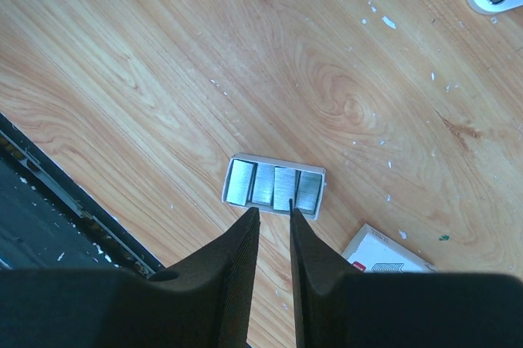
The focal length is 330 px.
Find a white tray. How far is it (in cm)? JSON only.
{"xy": [280, 163], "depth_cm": 19.8}
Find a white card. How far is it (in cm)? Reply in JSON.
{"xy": [383, 254], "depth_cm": 19.6}
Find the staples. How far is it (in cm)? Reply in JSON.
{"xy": [262, 184], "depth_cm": 19.8}
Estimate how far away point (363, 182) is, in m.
0.203
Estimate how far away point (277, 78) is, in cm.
19.3
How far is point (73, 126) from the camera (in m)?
0.213
